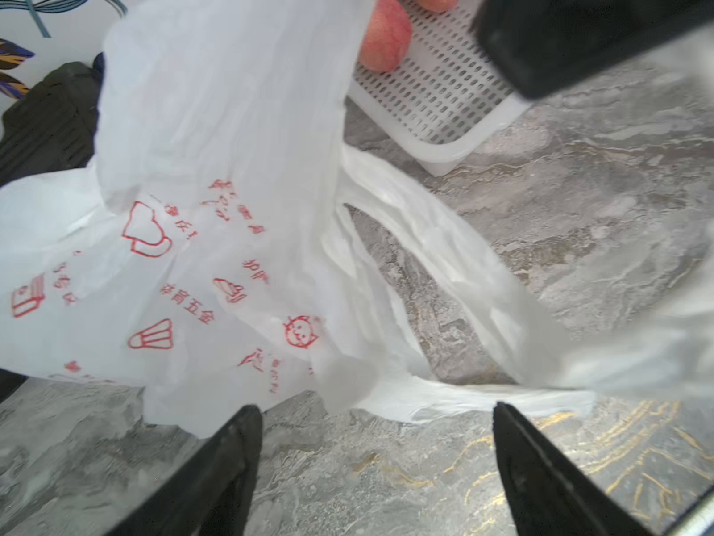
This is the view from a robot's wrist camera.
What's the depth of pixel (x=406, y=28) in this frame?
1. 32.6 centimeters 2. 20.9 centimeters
1. 32.6 centimeters
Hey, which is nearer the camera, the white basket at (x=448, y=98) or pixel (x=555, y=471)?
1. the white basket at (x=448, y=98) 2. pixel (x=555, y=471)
2. pixel (x=555, y=471)
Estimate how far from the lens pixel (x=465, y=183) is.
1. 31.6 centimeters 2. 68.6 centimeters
1. 31.6 centimeters
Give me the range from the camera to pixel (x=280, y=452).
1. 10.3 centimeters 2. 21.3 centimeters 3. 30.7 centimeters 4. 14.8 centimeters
3. 30.7 centimeters
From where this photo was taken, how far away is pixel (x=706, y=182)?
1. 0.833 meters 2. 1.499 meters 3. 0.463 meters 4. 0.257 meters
4. 0.257 meters
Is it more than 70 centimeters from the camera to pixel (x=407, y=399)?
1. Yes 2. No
2. No
